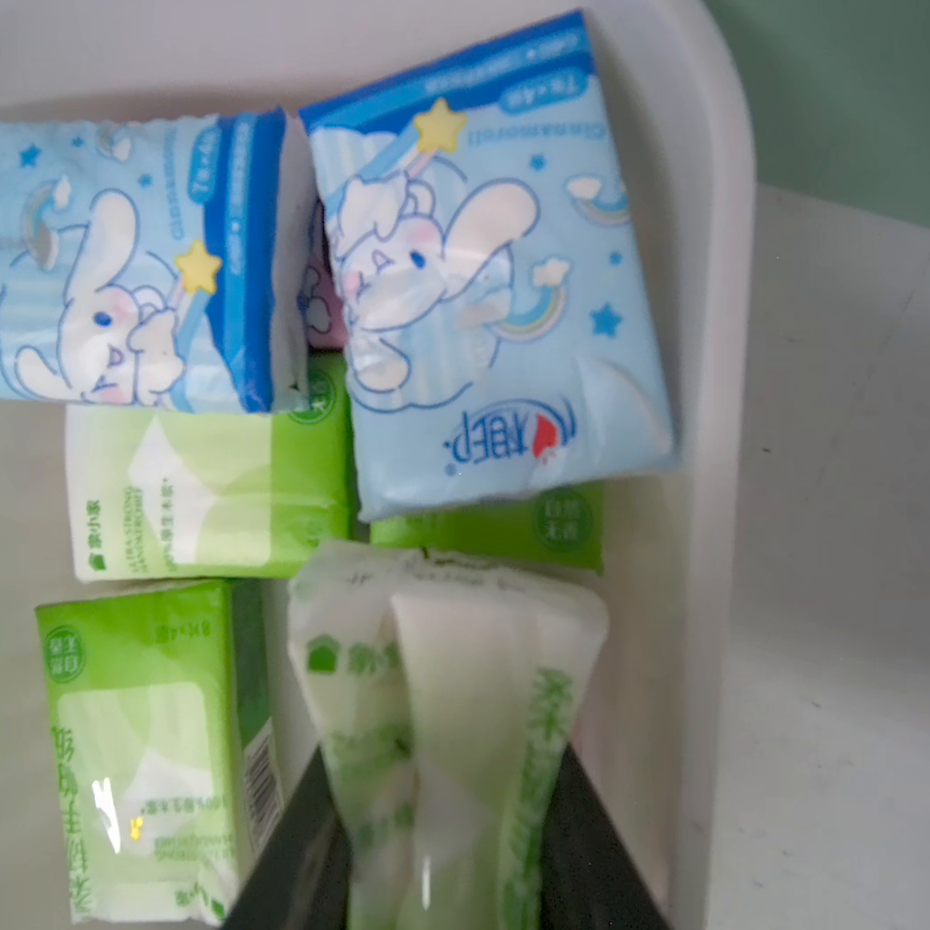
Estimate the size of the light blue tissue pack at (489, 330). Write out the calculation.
Physical span ≈ 6.8 cm
Edges: (439, 61), (521, 495)
Span in pixels = √((521 − 439)² + (495 − 61)²) = 442 px
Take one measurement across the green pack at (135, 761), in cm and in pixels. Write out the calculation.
Physical span ≈ 5.2 cm
Edges: (56, 771), (272, 745)
Span in pixels = √((272 − 56)² + (771 − 745)²) = 218 px
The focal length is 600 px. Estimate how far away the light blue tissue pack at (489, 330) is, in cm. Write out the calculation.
Depth = focal length × physical span / span in pixels = 600 × 6.8 / 442 = 9.2 cm
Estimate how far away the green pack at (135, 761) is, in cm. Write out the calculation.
Depth = focal length × physical span / span in pixels = 600 × 5.2 / 218 = 14.3 cm
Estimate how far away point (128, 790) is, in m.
0.139
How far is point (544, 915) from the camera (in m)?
0.077
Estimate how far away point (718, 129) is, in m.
0.088
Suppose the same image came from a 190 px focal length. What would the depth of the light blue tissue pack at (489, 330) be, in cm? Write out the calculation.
Depth = focal length × physical span / span in pixels = 190 × 6.8 / 442 = 2.9 cm
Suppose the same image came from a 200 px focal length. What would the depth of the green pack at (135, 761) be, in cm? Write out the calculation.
Depth = focal length × physical span / span in pixels = 200 × 5.2 / 218 = 4.8 cm
